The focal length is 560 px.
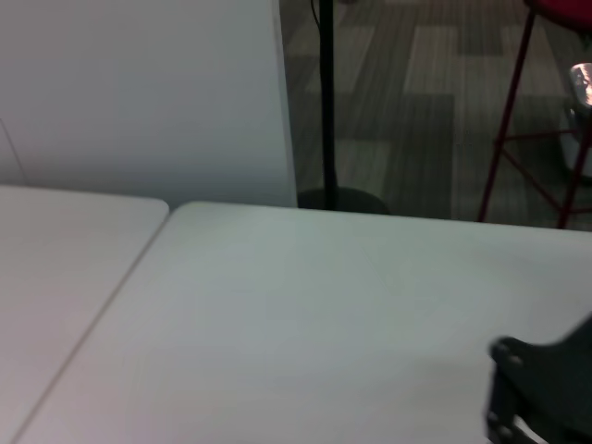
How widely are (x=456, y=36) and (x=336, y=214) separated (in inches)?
90.81

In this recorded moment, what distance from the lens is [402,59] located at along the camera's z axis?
2547 millimetres

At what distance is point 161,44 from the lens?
2.067 feet

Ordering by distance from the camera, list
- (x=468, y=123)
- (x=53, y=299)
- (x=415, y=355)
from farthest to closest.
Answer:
1. (x=468, y=123)
2. (x=53, y=299)
3. (x=415, y=355)

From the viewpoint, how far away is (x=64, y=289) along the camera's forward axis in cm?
62.6

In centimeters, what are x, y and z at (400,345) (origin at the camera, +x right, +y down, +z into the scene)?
(9.9, 10.8, 50.7)

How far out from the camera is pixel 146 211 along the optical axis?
73.4cm

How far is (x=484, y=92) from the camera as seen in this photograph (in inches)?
86.36

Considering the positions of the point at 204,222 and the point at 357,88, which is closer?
the point at 204,222

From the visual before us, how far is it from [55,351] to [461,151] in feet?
5.22

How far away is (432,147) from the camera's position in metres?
1.92

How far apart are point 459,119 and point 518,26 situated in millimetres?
974

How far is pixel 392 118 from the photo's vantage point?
83.32 inches

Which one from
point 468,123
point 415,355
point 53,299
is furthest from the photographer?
point 468,123

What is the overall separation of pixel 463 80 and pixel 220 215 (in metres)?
1.87

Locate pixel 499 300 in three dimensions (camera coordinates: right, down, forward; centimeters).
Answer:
(19.7, 7.1, 53.5)

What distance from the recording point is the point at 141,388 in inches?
19.84

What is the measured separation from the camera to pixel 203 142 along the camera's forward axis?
0.69 metres

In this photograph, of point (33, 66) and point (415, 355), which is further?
point (33, 66)

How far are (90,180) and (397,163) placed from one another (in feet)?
4.17

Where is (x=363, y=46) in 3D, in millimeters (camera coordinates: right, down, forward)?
(352, -860, 2728)

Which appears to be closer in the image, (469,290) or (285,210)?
(469,290)

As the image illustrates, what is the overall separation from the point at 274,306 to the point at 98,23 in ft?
1.21
